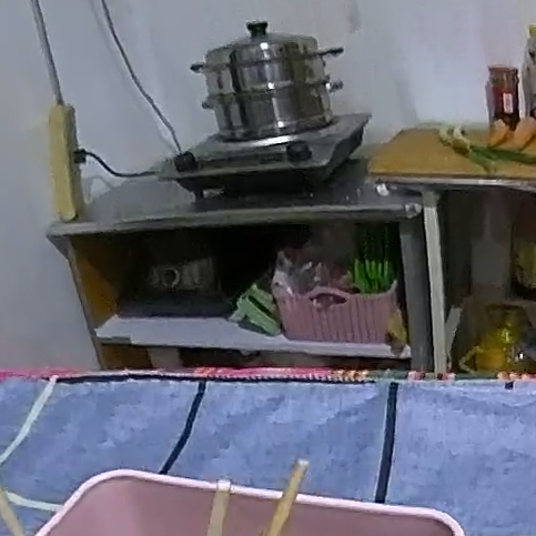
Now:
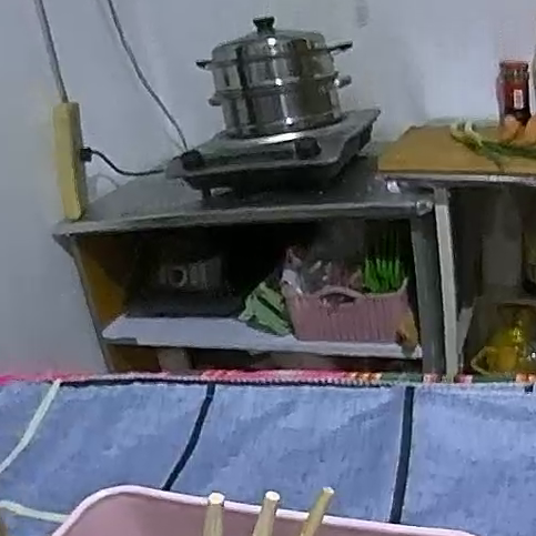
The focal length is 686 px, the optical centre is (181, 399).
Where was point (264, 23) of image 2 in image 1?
[258, 28]
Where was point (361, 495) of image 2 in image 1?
[345, 486]
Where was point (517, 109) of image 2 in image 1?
[506, 113]
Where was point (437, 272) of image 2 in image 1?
[426, 273]
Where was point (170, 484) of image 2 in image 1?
[165, 471]
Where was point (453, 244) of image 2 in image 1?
[441, 246]
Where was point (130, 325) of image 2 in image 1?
[123, 325]
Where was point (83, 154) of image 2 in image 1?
[78, 156]
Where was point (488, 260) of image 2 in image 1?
[477, 261]
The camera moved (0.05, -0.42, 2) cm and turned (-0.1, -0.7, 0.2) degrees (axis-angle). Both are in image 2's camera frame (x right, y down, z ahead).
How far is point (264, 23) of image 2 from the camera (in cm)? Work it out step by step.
Match in image 1: (258, 28)
Lens distortion: too large to triangulate
Depth ~ 114.0 cm
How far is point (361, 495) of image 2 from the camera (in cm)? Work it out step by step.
Match in image 1: (345, 486)
Lens distortion: too large to triangulate
Depth ~ 41.6 cm
